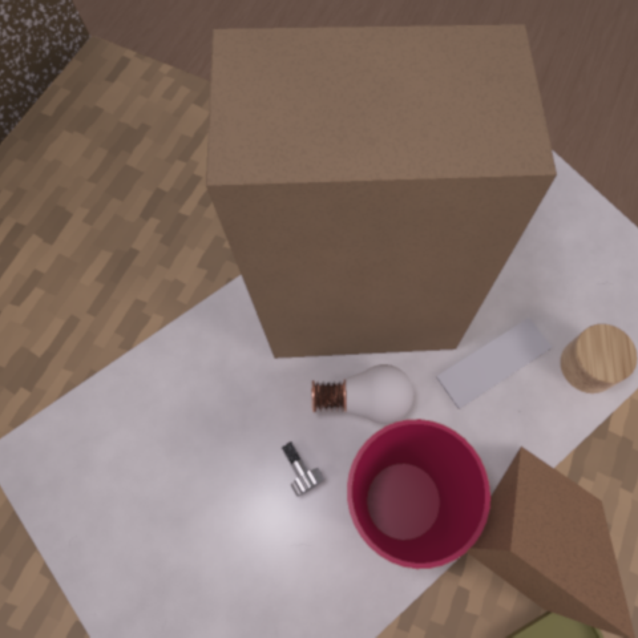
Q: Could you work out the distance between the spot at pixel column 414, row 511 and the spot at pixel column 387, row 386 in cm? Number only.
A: 9.6
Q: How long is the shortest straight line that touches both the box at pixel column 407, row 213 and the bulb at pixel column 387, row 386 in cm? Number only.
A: 1.7
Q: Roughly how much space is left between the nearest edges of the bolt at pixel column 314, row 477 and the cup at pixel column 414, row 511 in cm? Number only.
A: 2.9
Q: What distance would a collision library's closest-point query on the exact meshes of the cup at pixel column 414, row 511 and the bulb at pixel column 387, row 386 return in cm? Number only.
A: 2.3
